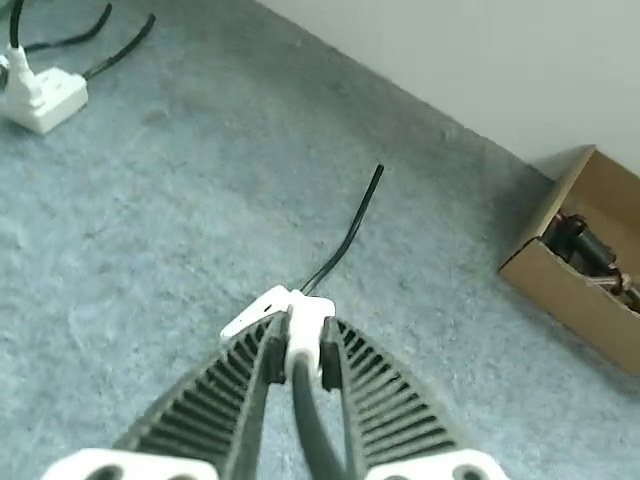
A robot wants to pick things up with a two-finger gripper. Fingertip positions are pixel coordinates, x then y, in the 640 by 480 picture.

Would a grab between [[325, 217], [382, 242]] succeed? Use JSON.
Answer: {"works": false, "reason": "misses"}

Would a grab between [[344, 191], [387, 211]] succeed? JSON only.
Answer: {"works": true}

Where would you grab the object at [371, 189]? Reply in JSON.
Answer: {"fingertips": [[349, 194], [381, 209]]}

